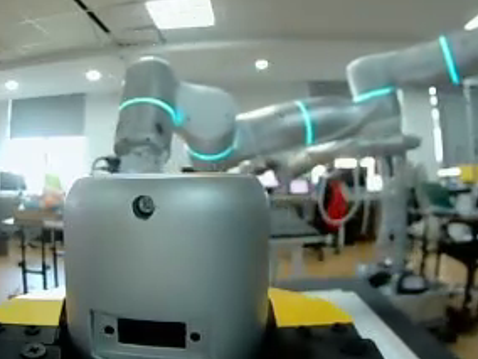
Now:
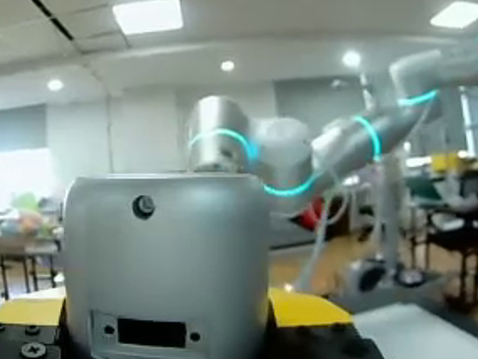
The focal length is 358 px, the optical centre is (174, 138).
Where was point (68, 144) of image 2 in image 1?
[105, 133]
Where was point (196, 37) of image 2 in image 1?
[228, 35]
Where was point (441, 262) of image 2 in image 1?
[451, 273]
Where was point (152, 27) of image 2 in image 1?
[185, 24]
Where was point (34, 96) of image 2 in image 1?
[73, 85]
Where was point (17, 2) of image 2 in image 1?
out of view
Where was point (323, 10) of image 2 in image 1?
[353, 12]
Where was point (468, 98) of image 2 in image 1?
out of view
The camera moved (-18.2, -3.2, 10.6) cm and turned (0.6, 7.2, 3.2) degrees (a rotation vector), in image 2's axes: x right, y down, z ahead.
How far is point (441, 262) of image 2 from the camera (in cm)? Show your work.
Match in image 1: (451, 273)
Lens distortion: too large to triangulate
Estimated depth ≈ 229.3 cm
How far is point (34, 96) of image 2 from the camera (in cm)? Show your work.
Match in image 1: (73, 85)
Lens distortion: too large to triangulate
Estimated depth ≈ 486.1 cm
